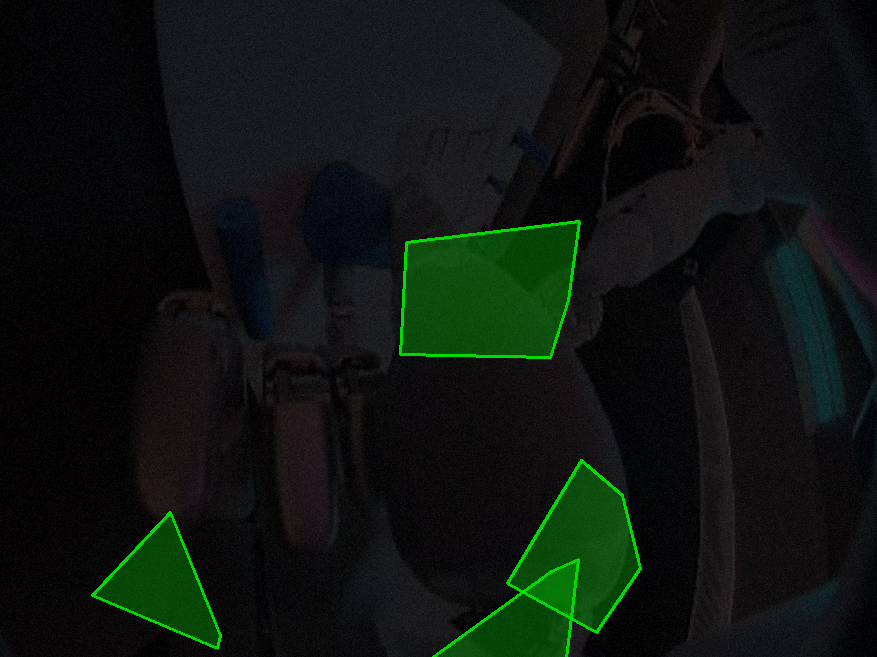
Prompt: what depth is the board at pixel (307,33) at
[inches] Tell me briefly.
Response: Roughly 2.6 in.

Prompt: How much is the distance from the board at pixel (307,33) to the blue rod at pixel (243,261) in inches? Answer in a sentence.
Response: I get 2.5 in.

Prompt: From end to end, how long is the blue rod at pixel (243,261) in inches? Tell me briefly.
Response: Best guess, 1.9 in.

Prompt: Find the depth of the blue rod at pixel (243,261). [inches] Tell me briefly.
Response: Maybe 3.1 in.

